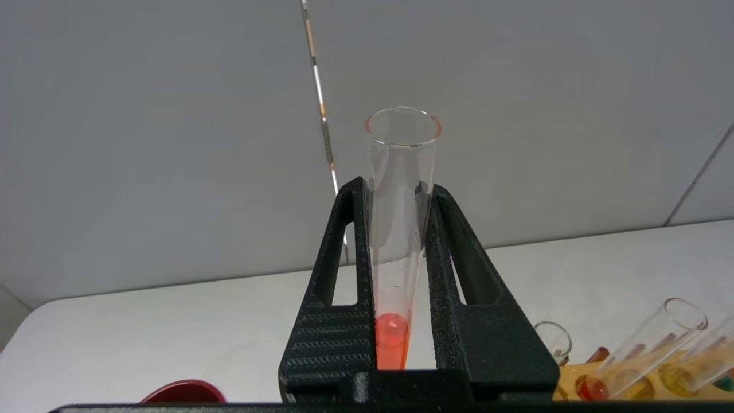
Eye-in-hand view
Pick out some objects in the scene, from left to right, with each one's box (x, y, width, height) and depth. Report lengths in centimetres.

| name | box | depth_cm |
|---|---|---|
| red bowl | [141, 380, 85, 24] | 28.2 |
| wooden test tube rack | [553, 362, 181, 39] | 26.1 |

